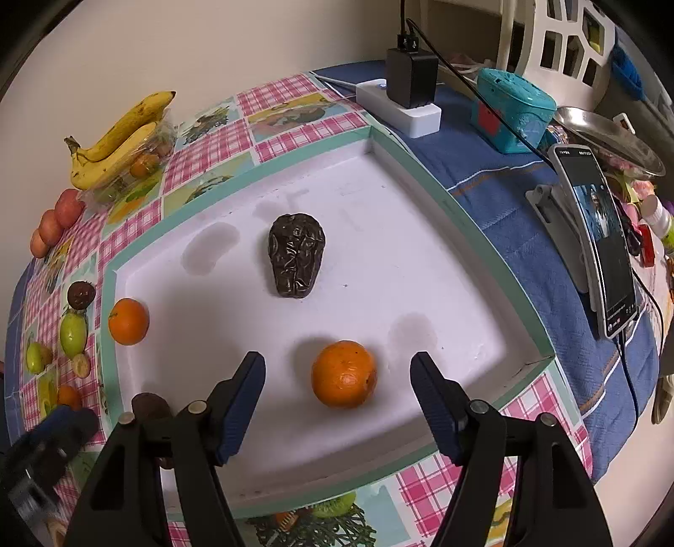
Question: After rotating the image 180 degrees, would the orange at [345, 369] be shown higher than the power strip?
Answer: yes

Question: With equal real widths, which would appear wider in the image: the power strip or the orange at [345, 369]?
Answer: the orange

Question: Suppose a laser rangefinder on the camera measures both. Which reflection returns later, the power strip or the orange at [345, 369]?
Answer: the power strip

